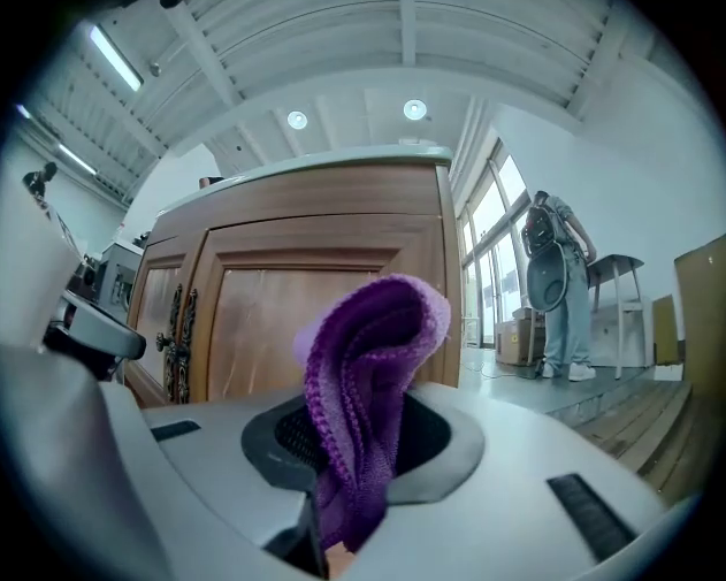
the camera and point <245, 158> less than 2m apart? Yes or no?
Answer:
no
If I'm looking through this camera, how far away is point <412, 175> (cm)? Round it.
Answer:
15cm
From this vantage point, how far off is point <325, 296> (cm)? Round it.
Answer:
14cm
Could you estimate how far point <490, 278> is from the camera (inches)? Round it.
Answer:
138in
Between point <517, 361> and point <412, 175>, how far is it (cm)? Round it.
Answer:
212cm
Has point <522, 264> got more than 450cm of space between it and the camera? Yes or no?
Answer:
no
